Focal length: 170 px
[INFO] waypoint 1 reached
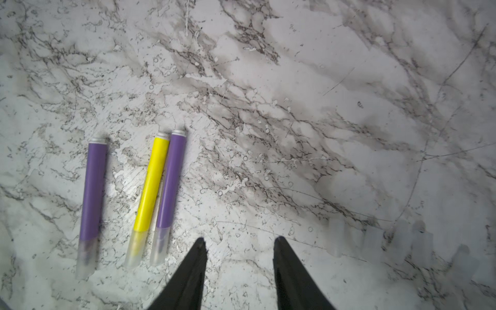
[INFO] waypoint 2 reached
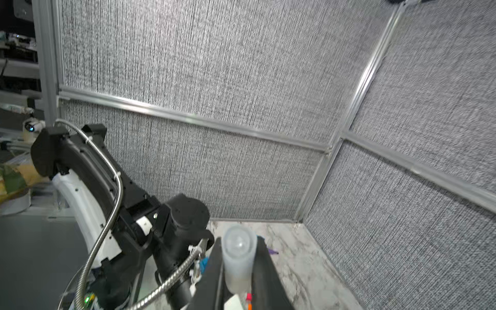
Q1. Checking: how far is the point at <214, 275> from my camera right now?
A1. approx. 2.7 inches

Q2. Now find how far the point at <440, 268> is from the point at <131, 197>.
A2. approx. 31.4 inches

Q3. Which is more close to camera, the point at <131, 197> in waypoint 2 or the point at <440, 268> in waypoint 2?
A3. the point at <131, 197> in waypoint 2

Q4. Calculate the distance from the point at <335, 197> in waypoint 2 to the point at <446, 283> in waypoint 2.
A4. approx. 15.0 inches

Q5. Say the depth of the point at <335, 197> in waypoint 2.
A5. approx. 31.8 inches

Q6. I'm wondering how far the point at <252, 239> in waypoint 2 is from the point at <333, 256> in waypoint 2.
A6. approx. 34.7 inches

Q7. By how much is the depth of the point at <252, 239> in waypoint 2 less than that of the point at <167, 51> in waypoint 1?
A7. 4.9 inches

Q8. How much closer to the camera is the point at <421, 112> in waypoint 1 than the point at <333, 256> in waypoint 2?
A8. 21.4 inches

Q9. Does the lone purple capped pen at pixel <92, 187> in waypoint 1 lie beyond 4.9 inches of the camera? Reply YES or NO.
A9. YES

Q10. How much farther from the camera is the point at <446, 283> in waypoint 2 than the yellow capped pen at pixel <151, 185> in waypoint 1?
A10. 11.2 inches

